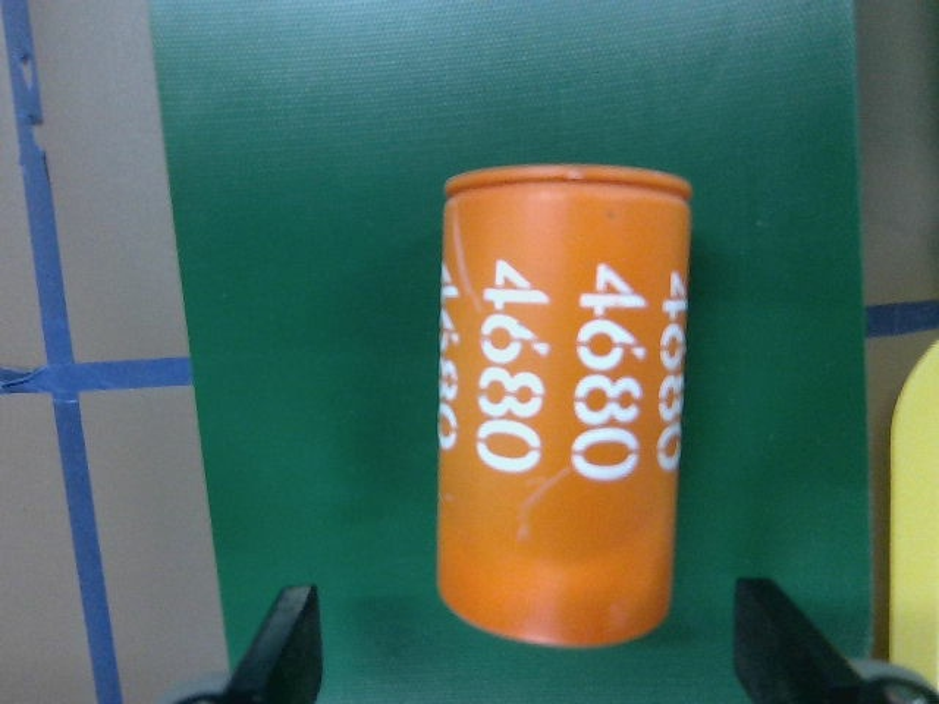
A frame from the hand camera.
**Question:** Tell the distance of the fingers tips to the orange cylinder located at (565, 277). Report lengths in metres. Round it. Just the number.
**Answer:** 0.09

